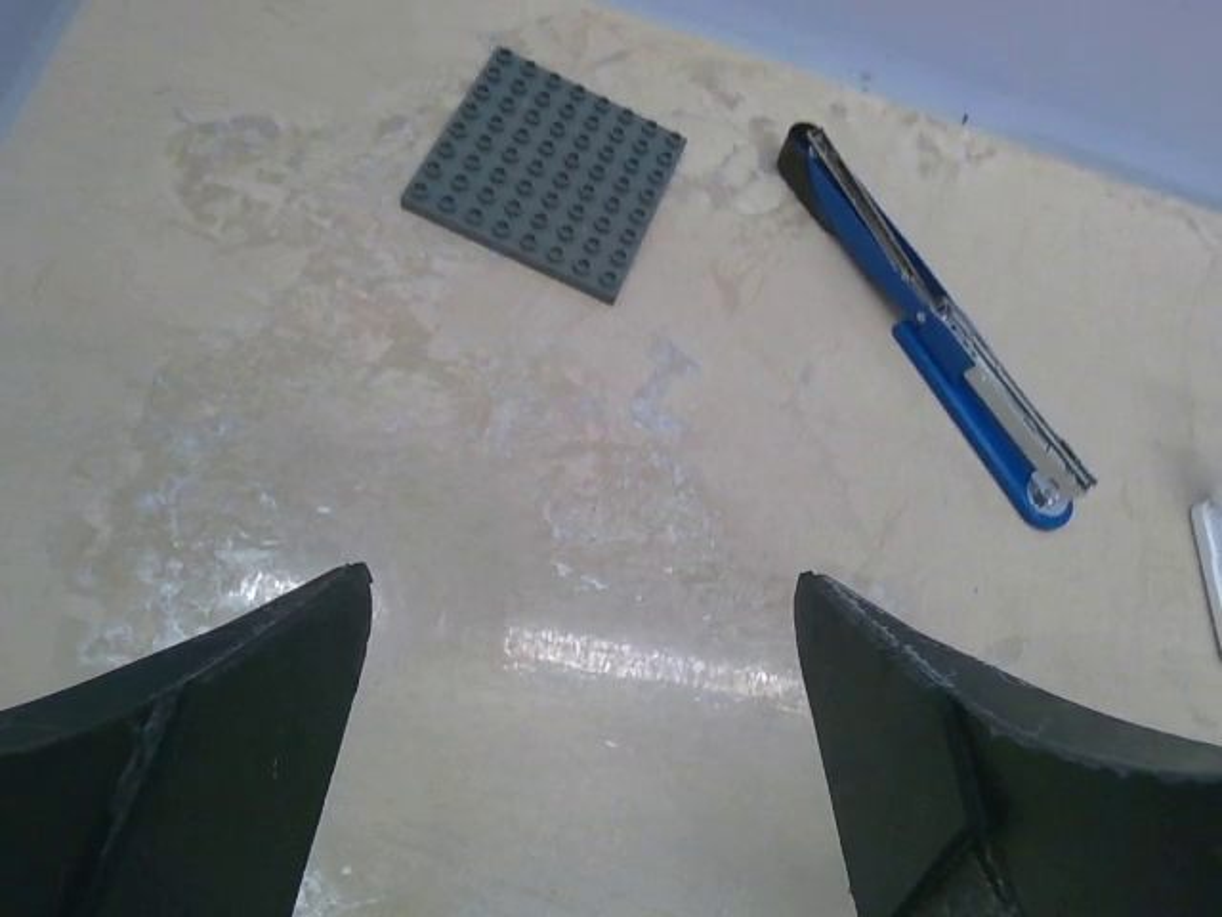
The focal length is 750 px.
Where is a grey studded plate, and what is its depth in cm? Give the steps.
Position in the image: (548, 172)
Edge pixels: (448, 125), (648, 223)
Apparent span = √((648 − 448)² + (223 − 125)²) = 223 px
Physical span ≈ 12.6 cm
Distance from the camera = focal length × physical span / apparent span = 750 × 12.6 / 223 = 42.4 cm
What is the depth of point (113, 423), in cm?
33.4
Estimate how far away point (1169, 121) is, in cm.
54.1
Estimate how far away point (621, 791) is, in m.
0.337
